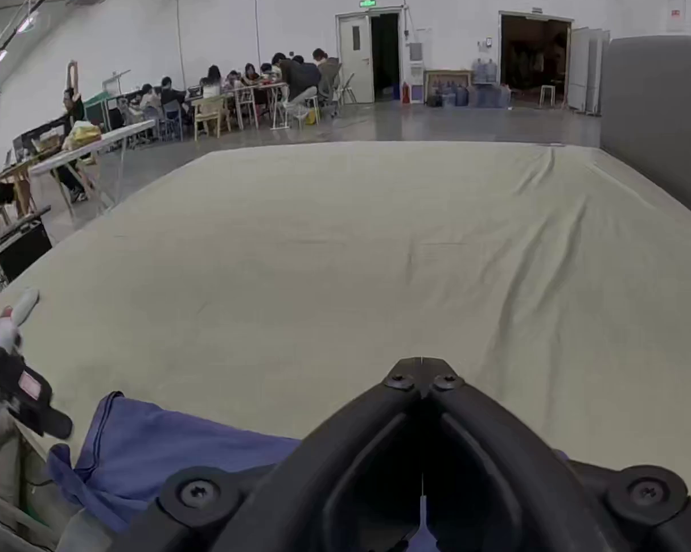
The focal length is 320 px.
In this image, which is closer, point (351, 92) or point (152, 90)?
point (152, 90)

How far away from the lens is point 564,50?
4628 mm

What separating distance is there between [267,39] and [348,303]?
774.7 centimetres

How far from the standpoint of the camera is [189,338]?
18.77 inches

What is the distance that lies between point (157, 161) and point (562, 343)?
531.8cm

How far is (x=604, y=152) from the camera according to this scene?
952 millimetres

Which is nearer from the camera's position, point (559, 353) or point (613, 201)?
point (559, 353)

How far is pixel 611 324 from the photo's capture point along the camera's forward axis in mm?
348

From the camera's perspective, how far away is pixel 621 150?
83.2cm

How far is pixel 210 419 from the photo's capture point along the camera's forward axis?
1.164 ft

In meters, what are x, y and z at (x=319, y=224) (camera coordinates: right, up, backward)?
(-0.061, 0.115, -0.727)

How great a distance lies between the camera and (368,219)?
71.7 centimetres

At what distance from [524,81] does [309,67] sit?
15.723 ft

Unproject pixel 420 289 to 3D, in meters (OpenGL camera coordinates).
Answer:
(0.116, -0.022, -0.496)

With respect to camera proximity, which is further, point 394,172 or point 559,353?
point 394,172

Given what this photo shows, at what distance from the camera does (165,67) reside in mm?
6740

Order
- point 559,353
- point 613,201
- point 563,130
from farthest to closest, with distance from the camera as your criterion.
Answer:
point 563,130, point 613,201, point 559,353

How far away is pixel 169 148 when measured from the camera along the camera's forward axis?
4952mm

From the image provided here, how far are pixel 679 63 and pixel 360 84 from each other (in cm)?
676.1

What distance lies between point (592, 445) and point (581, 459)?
0.022m

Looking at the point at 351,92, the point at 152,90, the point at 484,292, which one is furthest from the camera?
the point at 351,92

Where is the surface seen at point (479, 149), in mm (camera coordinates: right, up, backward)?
(505, 482, -1092)

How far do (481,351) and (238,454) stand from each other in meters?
0.307
